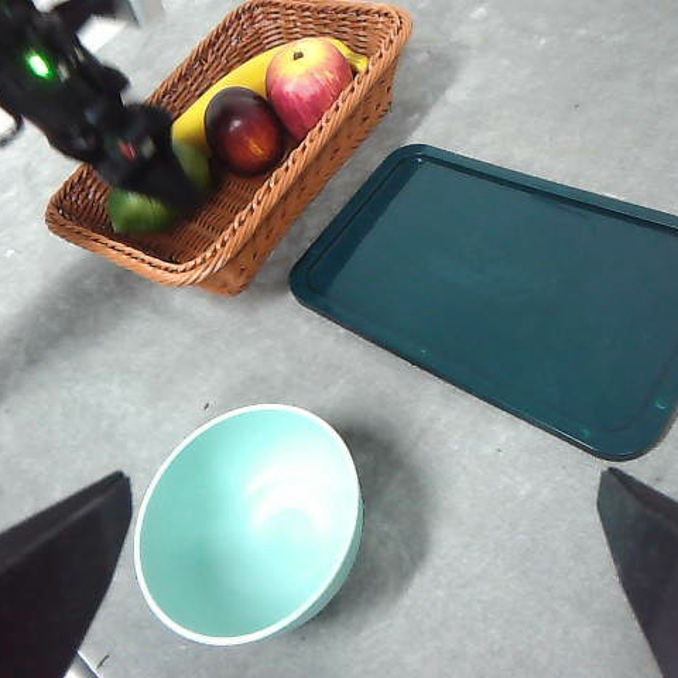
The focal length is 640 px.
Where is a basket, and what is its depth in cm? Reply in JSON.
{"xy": [271, 205], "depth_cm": 43.6}
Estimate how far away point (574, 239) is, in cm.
41.5
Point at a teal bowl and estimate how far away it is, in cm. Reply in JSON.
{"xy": [252, 523], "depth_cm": 37.3}
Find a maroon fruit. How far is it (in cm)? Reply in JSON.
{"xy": [243, 127], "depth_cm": 49.1}
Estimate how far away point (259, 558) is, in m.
0.356
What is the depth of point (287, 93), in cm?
48.6
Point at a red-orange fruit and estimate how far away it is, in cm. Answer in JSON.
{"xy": [307, 82], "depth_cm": 48.1}
